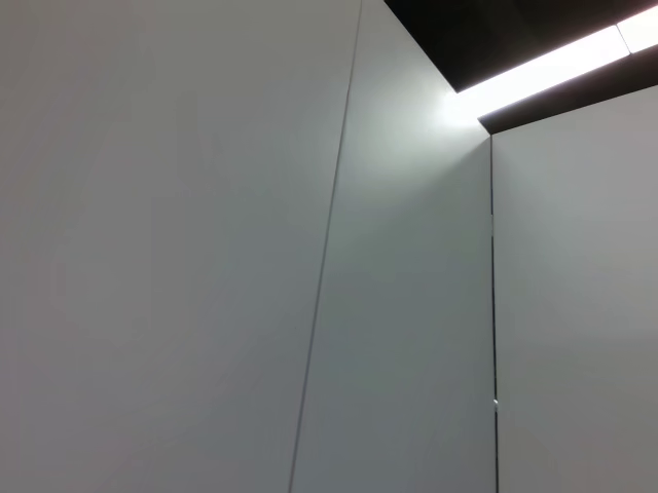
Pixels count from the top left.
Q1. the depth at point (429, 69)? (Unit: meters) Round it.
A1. 1.01 m.

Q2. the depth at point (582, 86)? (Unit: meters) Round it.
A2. 3.37 m.

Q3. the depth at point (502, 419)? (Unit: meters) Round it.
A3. 0.92 m.

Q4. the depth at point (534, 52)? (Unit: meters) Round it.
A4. 3.41 m.

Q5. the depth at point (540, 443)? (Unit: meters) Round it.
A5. 0.87 m.

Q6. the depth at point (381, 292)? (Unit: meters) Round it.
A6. 0.76 m.

